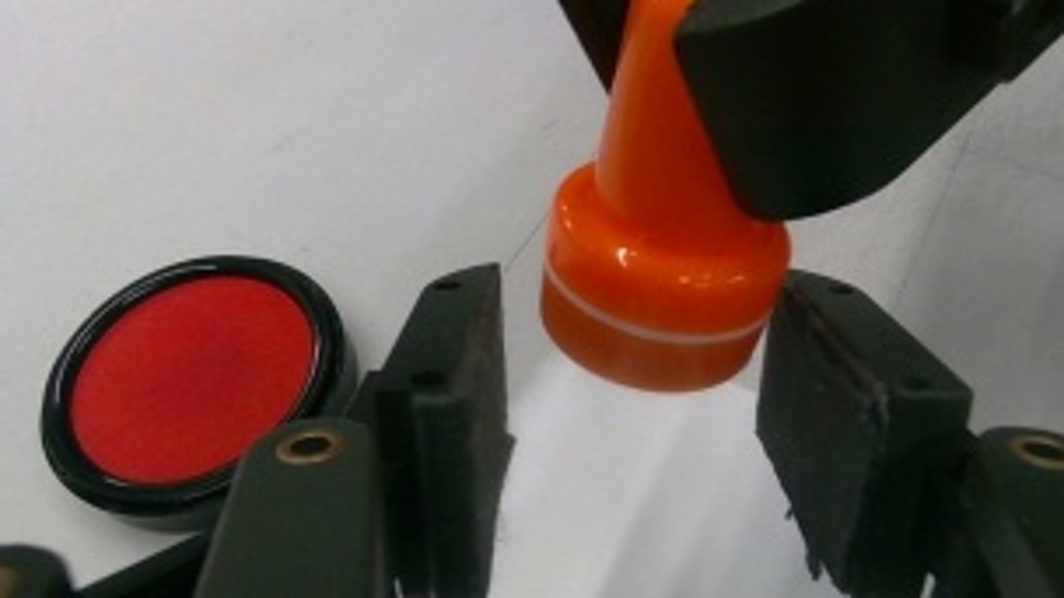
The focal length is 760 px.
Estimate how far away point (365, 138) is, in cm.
22.5
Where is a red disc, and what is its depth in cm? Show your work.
Location: (190, 382)
Edge pixels: (89, 460), (288, 295)
Size in pixels = sqrt((288 - 89)^2 + (460 - 295)^2) = 259 px
Actual size: about 5.5 cm
Depth = focal length * actual size / size in pixels = 760 * 5.5 / 259 = 16.1 cm
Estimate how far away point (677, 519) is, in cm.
16.0
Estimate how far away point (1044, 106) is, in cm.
21.9
